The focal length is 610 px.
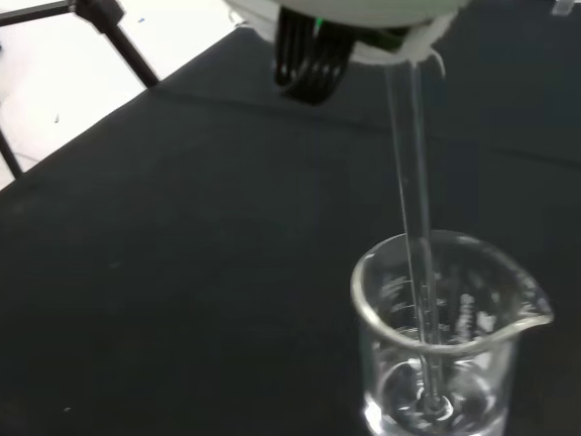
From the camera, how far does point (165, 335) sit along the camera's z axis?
37.1cm

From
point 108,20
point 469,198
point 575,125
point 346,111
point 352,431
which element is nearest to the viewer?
point 352,431

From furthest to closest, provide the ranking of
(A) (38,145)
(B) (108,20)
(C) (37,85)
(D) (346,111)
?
1. (C) (37,85)
2. (A) (38,145)
3. (B) (108,20)
4. (D) (346,111)

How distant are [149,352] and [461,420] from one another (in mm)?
184

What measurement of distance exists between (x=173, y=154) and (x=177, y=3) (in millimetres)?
2701

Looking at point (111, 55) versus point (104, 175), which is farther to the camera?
point (111, 55)

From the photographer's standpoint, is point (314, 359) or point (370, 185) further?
point (370, 185)

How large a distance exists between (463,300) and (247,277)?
0.16m

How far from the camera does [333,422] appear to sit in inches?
12.33

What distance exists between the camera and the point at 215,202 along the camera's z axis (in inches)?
18.56

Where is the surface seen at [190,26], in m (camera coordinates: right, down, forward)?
(-0.445, -0.850, 2.751)

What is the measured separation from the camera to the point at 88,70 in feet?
8.28

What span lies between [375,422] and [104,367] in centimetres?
16.3

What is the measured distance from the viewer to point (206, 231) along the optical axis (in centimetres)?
44.4

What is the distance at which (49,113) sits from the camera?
7.406 ft

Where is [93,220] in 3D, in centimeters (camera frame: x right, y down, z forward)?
(-15.0, 0.2, 46.9)

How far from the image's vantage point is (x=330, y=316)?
0.37 m

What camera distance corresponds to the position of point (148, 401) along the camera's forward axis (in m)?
0.34

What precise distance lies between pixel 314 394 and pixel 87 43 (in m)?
2.73

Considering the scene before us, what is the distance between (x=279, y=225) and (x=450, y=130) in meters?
0.18

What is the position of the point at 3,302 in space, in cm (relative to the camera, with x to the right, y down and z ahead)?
(-18.9, 5.6, 40.8)

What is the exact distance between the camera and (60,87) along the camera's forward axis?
7.961 feet

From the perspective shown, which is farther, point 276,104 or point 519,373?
point 276,104
